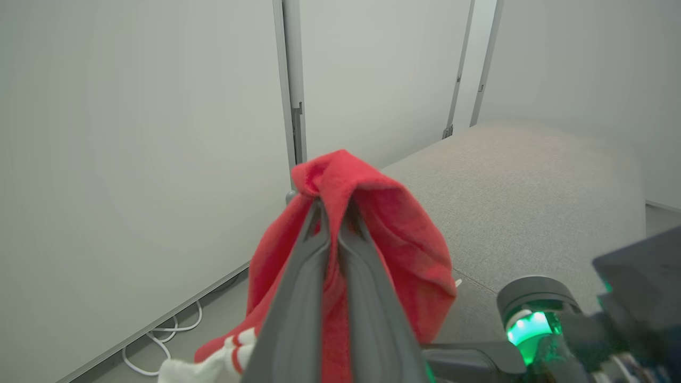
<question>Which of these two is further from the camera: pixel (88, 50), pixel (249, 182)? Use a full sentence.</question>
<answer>Comparing how far pixel (88, 50) and pixel (249, 182) are from the camera, the farther is pixel (249, 182).</answer>
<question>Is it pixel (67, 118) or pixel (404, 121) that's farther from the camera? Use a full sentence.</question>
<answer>Of pixel (67, 118) and pixel (404, 121), the more distant from the viewpoint is pixel (404, 121).</answer>
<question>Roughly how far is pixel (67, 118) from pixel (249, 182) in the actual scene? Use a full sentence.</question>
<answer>The distance separating pixel (67, 118) and pixel (249, 182) is roughly 37.1 centimetres.</answer>
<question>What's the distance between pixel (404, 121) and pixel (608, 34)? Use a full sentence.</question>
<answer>The estimated distance from pixel (608, 34) to pixel (404, 121) is 80.7 centimetres.</answer>
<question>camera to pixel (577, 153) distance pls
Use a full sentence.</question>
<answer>In camera coordinates, pixel (577, 153) has a depth of 74.9 centimetres.</answer>
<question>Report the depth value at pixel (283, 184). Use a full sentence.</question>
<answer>The depth of pixel (283, 184) is 79.0 centimetres.</answer>
